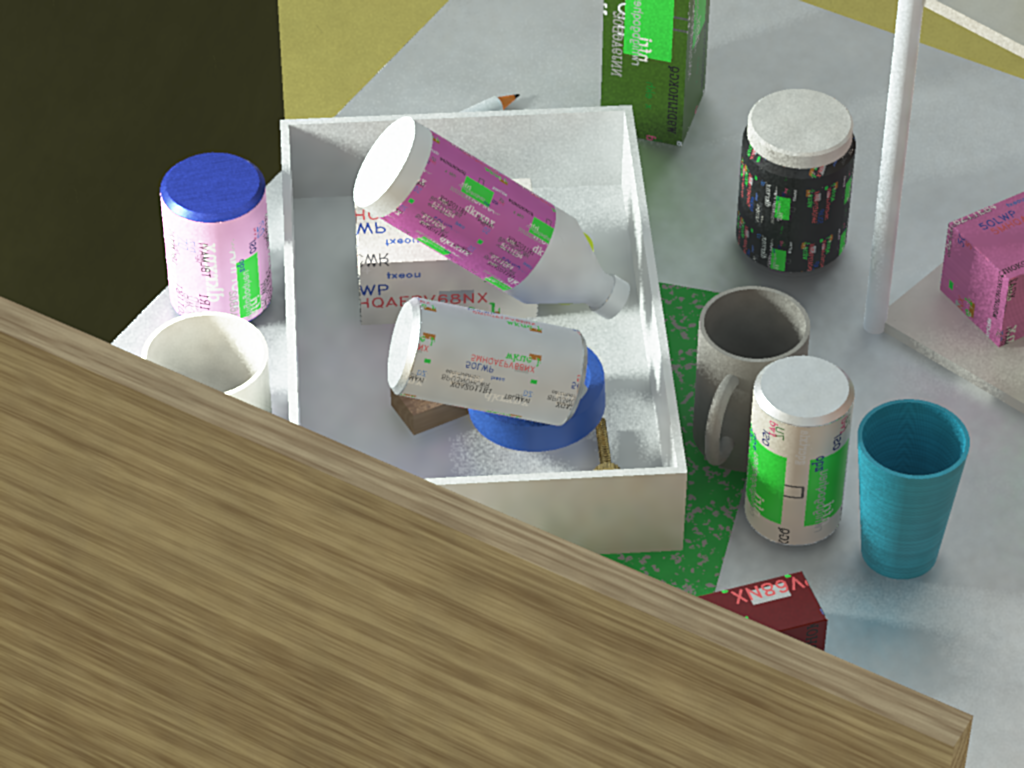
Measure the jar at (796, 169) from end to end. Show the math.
True size ≈ 13.4 cm
Endpoints: (789, 271), (803, 89)
Size in the image = √((803 - 789)² + (271 - 89)²) = 183 px
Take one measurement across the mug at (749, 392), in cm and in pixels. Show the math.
True size ≈ 12.9 cm
Endpoints: (744, 471), (757, 286)
Size in the image = √((757 - 744)² + (471 - 286)²) = 185 px
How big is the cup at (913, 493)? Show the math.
True size ≈ 12.2 cm
Endpoints: (913, 399), (913, 577)
Size in the image = 577 - 399 = 178 px
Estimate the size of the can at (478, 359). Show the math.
True size ≈ 13.2 cm
Endpoints: (391, 342), (584, 381)
Size in the image = √((584 - 391)² + (381 - 342)²) = 197 px
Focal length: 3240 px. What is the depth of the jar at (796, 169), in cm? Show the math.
Depth = focal length × true size / size in the image = 3240 × 13.4 / 183 = 237.2 cm
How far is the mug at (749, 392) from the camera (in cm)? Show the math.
Depth = focal length × true size / size in the image = 3240 × 12.9 / 185 = 225.9 cm
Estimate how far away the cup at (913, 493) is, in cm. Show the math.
Depth = focal length × true size / size in the image = 3240 × 12.2 / 178 = 222.1 cm
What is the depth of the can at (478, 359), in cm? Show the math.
Depth = focal length × true size / size in the image = 3240 × 13.2 / 197 = 217.1 cm
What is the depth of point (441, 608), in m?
1.512
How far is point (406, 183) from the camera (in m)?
2.173
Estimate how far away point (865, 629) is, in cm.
213.2
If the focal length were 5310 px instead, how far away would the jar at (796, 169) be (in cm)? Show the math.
Depth = focal length × true size / size in the image = 5310 × 13.4 / 183 = 388.8 cm
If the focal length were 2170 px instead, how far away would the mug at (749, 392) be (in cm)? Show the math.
Depth = focal length × true size / size in the image = 2170 × 12.9 / 185 = 151.3 cm
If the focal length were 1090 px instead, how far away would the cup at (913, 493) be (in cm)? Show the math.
Depth = focal length × true size / size in the image = 1090 × 12.2 / 178 = 74.7 cm
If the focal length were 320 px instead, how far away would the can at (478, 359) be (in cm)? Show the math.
Depth = focal length × true size / size in the image = 320 × 13.2 / 197 = 21.4 cm
